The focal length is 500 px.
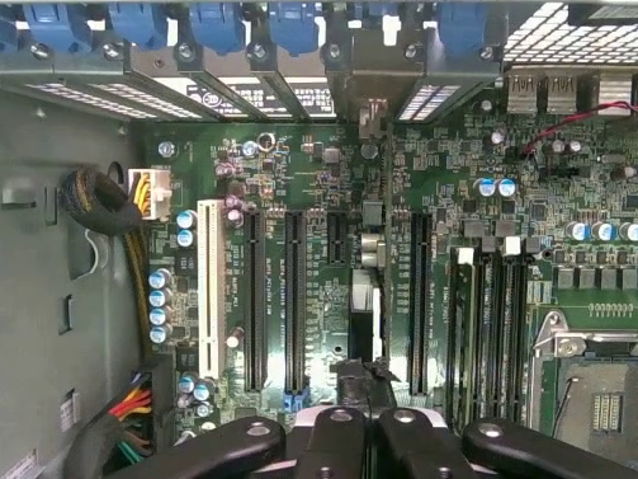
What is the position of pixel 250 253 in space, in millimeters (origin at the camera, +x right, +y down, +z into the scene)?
(-33, 7, 247)

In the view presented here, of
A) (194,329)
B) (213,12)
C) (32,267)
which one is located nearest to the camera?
(213,12)

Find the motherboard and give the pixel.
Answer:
(315, 164)

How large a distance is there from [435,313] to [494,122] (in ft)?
0.32

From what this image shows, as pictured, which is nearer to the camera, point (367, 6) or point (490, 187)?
point (367, 6)

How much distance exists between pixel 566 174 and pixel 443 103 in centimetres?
8.6

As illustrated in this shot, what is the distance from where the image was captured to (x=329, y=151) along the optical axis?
0.24m

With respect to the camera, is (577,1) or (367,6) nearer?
(577,1)

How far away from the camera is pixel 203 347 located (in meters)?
0.24

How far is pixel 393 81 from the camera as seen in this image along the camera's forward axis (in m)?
0.14

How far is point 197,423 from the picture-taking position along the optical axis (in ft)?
0.86

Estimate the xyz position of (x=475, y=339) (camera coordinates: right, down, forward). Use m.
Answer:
(0.078, 0.050, 0.247)

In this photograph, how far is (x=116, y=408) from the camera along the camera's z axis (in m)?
0.22

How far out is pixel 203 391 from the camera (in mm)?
255

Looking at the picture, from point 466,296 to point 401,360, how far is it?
0.148 ft

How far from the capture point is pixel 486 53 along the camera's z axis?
0.13 metres

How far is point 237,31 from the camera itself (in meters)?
0.12

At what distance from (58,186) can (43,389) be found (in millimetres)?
75
